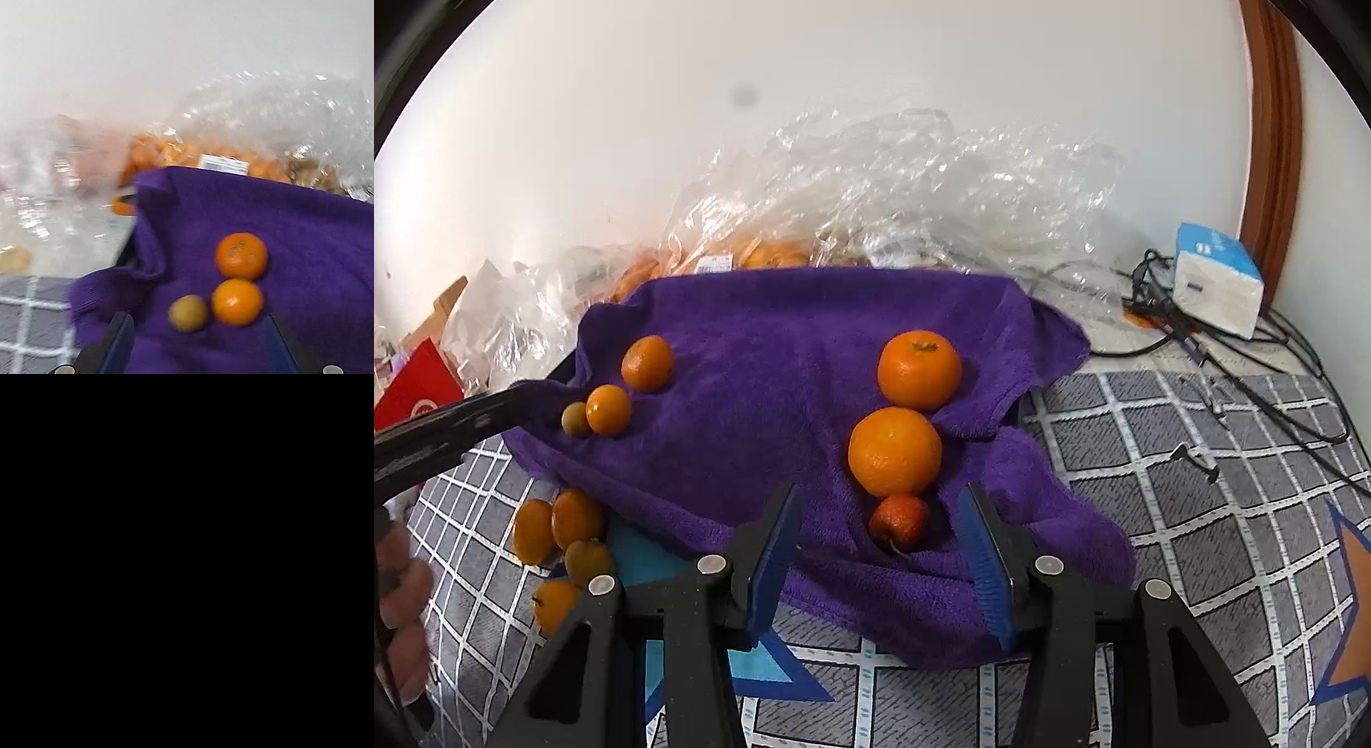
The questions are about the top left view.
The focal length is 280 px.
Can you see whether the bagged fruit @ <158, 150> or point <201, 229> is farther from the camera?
the bagged fruit @ <158, 150>

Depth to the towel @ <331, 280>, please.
8.6 inches

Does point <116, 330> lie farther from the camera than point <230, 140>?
no

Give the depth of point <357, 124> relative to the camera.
13.6 inches

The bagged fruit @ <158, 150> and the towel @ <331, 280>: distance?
9.9 inches

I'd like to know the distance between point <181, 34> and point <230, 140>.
6.7 inches

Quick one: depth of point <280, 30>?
13.3 inches

